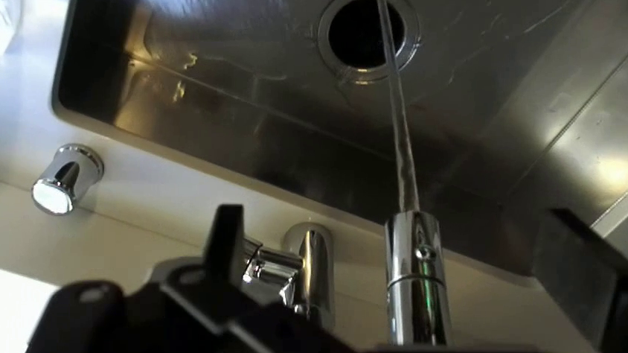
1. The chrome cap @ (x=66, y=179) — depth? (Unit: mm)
480 mm
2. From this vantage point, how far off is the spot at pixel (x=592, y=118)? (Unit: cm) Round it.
68 cm
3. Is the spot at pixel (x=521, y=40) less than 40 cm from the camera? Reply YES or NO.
NO
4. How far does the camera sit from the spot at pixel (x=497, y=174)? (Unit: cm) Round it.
75 cm
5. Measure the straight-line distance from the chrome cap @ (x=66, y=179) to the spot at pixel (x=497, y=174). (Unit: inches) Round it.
21 in
